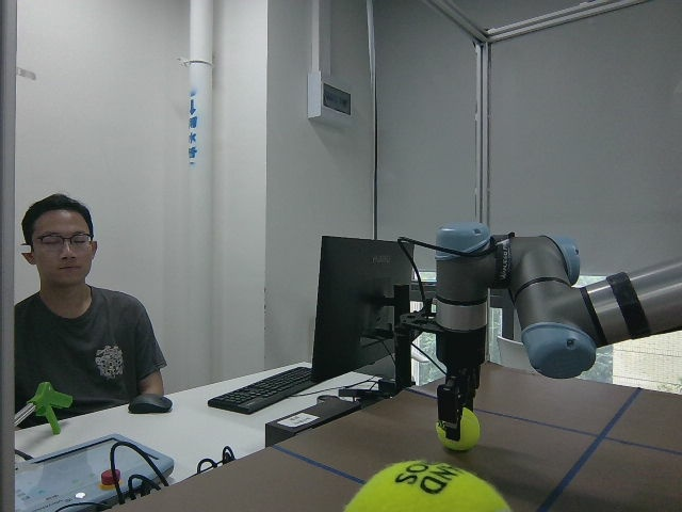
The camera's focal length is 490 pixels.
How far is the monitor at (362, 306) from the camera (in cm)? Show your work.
True span ≈ 31.7 cm
Edge pixels: (358, 368), (367, 239)
Apparent span = sqrt((367 - 358)^2 + (368 - 239)^2) = 129 px
Distance = focal length * true span / apparent span = 490 * 31.7 / 129 = 120.4 cm
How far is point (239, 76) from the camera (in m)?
2.564
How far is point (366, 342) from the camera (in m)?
1.236
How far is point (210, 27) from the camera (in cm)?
261.8
